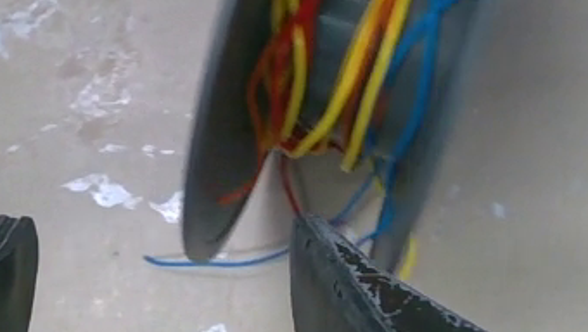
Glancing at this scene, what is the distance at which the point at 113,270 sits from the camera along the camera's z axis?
0.376 metres

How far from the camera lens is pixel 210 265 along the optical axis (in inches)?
14.46

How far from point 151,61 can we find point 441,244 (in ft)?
0.574

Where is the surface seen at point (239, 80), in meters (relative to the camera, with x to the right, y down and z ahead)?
(-0.017, -0.026, 0.228)

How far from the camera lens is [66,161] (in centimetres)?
38.5

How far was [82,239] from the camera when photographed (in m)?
0.379

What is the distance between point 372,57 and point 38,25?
0.230 metres

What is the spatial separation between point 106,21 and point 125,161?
79mm

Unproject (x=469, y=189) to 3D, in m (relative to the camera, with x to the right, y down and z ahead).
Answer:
(0.083, 0.011, 0.377)

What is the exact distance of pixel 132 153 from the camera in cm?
38.5

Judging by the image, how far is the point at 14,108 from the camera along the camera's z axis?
391mm

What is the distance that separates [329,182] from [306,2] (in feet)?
0.504

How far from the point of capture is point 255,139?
265mm

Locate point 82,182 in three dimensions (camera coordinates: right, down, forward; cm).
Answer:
(-11.2, 0.9, 38.4)

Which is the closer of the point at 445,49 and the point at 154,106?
the point at 445,49

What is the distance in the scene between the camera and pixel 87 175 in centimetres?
38.4

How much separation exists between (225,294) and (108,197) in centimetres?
7.9

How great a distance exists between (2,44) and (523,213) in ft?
0.941

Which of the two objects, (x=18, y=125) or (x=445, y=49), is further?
(x=18, y=125)

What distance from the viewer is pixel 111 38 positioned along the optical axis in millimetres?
395
